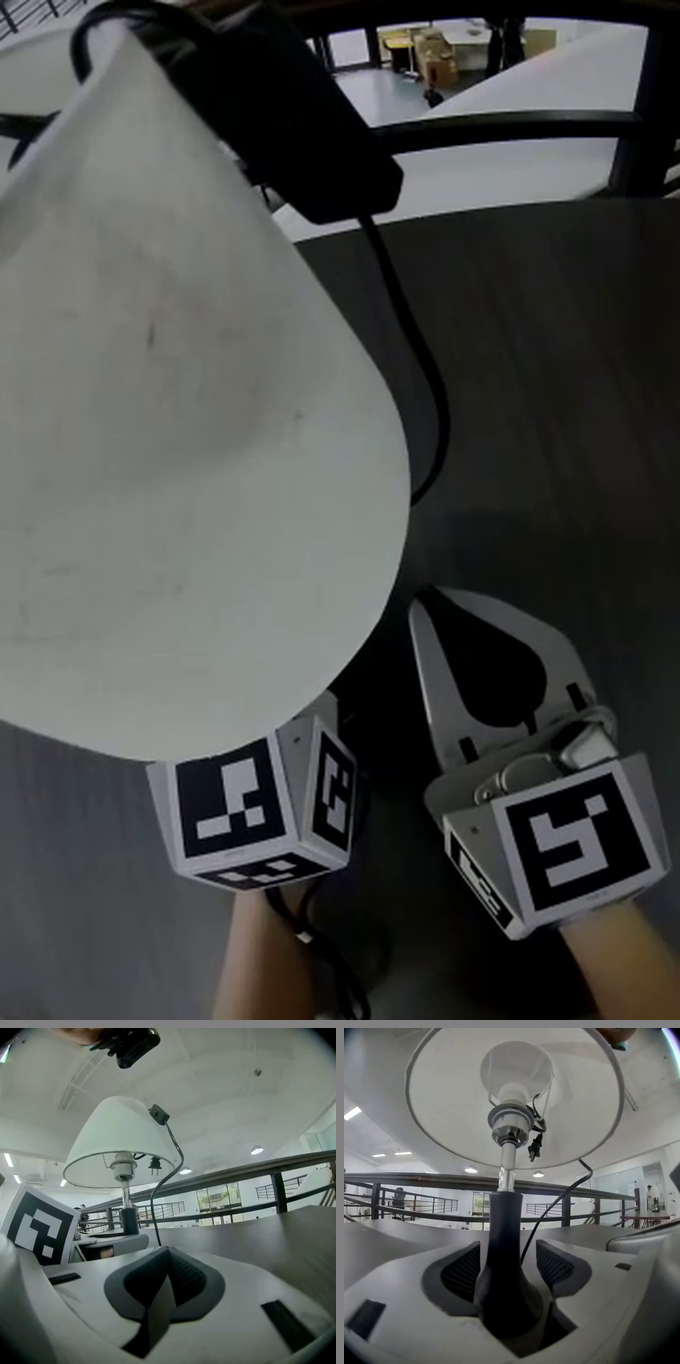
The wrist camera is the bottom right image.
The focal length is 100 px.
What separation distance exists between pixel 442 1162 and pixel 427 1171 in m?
1.599

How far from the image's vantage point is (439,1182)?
442mm

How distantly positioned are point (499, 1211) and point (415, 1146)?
3.196m

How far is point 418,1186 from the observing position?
0.413 meters

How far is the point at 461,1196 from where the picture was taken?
520.3 cm

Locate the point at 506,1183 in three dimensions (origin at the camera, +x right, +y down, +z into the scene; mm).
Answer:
(-6, -13, 108)

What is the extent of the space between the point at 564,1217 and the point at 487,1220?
0.512 m

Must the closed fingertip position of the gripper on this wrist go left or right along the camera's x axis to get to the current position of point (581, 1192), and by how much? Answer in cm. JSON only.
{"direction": "right", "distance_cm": 54.5}

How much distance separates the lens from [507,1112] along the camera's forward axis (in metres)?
0.107

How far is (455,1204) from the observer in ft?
16.350

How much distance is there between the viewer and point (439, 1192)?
3971 millimetres

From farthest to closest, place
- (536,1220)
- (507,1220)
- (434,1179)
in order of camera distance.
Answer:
(536,1220)
(434,1179)
(507,1220)

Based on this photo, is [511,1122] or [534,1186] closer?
[511,1122]

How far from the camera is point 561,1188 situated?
63.1cm

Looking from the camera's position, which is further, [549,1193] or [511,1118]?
[549,1193]

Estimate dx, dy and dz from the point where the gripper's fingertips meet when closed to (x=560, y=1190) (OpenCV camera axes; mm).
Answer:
(328, -89, 520)

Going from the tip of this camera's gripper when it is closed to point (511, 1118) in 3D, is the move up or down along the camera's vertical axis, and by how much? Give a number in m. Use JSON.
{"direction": "up", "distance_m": 0.152}

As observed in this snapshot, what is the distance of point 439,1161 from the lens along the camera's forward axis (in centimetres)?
297.2

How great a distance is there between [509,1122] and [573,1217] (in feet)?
2.550

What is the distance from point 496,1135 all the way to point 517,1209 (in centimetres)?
9.4

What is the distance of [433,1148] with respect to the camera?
239.5cm

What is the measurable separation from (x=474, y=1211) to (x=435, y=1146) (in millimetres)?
3831

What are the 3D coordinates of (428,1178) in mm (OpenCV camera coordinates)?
(-446, -94, 421)

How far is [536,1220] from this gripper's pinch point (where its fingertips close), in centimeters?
51.8

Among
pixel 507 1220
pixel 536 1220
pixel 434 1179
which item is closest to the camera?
pixel 507 1220

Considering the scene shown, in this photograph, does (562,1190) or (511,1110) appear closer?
(511,1110)

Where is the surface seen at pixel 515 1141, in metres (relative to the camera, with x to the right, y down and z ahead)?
(0.005, -0.067, 0.114)
